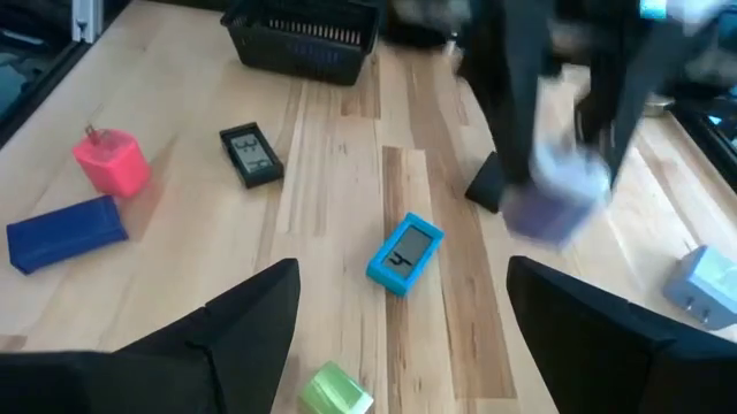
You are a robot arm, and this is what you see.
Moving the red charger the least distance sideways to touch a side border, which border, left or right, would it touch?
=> Left
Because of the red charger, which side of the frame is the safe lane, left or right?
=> Right
